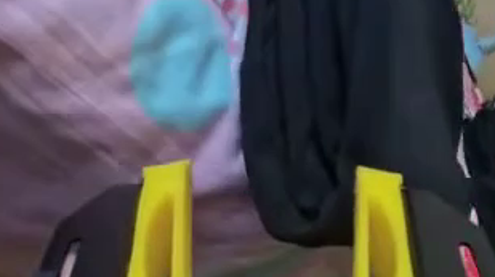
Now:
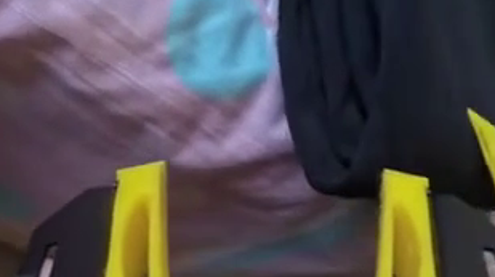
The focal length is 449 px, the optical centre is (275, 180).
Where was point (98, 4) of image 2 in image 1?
[61, 13]
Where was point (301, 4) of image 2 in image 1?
[267, 32]
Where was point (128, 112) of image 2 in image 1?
[79, 137]
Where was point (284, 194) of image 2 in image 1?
[230, 228]
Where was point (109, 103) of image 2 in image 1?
[59, 125]
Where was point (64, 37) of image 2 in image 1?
[18, 48]
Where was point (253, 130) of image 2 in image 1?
[210, 164]
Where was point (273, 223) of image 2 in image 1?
[212, 253]
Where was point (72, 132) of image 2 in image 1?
[10, 152]
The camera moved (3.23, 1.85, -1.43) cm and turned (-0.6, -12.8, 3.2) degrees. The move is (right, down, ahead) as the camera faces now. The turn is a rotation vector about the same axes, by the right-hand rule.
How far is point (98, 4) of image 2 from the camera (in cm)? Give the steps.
Match in image 1: (61, 13)
Lens distortion: too large to triangulate
Estimated depth: about 20.3 cm
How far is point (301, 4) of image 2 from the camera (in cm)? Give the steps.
Match in image 1: (267, 32)
Lens distortion: too large to triangulate
Estimated depth: about 27.4 cm
